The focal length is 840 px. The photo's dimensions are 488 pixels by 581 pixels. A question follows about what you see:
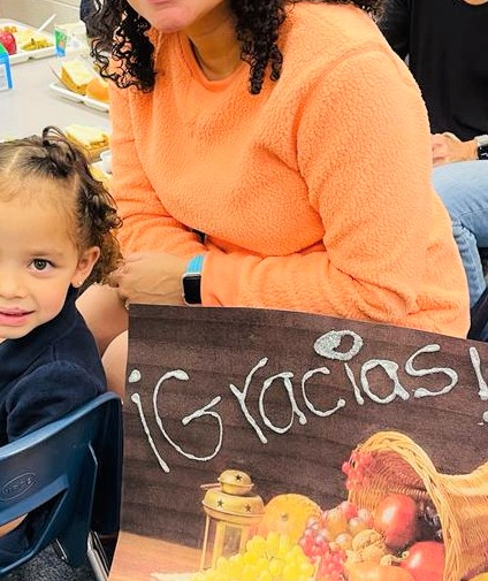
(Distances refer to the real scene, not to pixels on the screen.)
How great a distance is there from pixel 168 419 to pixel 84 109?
3.69 feet

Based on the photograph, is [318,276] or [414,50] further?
[414,50]

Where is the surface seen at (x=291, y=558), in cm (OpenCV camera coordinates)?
(5, 27, 86)

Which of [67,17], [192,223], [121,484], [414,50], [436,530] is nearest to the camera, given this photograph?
[436,530]

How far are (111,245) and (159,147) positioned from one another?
0.51 ft

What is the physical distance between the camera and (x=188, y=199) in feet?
3.79

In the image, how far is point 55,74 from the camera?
79.9 inches

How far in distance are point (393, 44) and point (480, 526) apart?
1.48 m

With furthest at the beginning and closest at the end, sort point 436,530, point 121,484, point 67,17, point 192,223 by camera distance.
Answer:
point 67,17
point 192,223
point 121,484
point 436,530

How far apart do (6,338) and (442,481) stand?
59 centimetres

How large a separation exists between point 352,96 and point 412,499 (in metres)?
0.44

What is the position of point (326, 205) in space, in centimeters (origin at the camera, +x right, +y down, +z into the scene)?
(10, -10, 100)

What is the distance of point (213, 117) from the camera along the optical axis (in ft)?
3.54

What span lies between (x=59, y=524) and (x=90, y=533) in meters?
0.15

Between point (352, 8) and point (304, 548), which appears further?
point (352, 8)

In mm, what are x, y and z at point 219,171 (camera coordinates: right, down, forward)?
(-33, -154, 1093)

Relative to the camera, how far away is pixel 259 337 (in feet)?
2.89

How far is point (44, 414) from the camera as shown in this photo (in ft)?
3.34

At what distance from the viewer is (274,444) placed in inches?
34.7

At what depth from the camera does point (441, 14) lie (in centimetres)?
190

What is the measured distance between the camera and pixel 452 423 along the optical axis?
0.82m

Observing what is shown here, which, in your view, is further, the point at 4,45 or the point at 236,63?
the point at 4,45

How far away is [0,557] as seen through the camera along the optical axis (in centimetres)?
104
